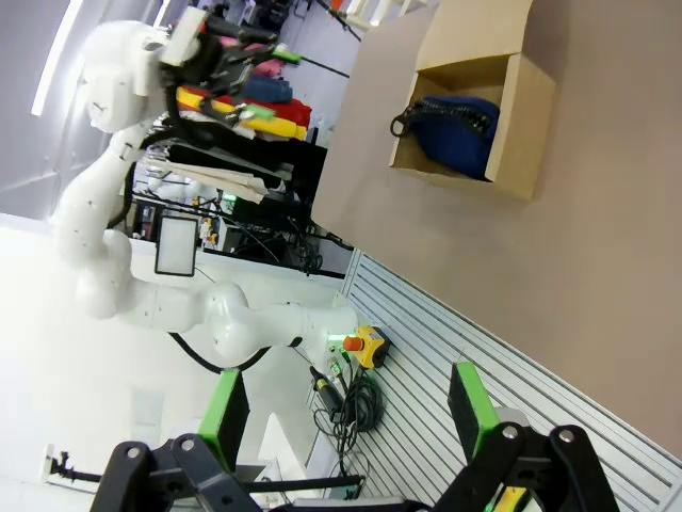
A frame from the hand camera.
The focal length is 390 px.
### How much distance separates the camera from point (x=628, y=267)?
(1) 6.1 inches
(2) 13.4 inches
2

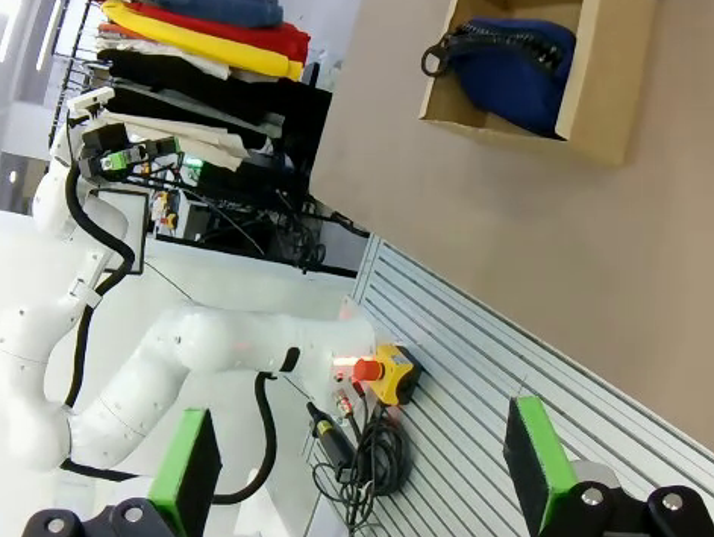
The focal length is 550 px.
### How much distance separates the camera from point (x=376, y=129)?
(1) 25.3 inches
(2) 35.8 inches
2

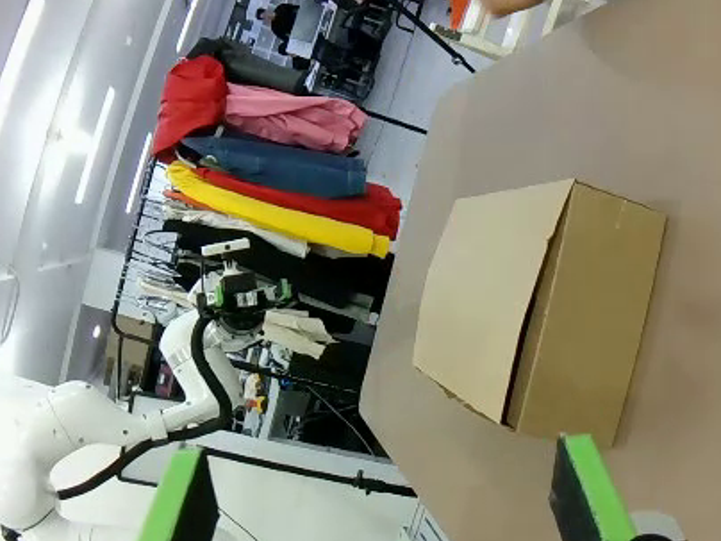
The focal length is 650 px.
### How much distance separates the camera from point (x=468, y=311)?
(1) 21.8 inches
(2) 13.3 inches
1

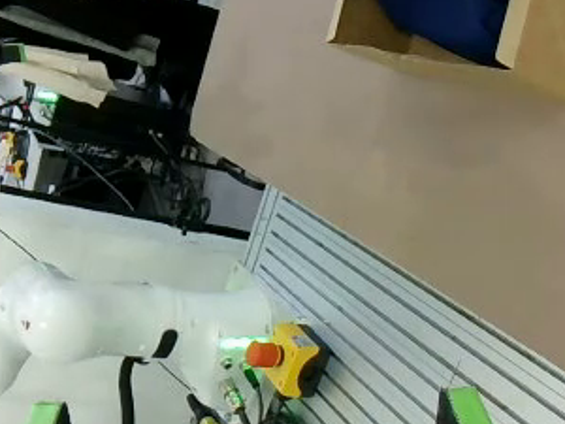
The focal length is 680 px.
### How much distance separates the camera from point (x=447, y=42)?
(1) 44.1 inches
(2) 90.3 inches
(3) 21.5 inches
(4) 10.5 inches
3

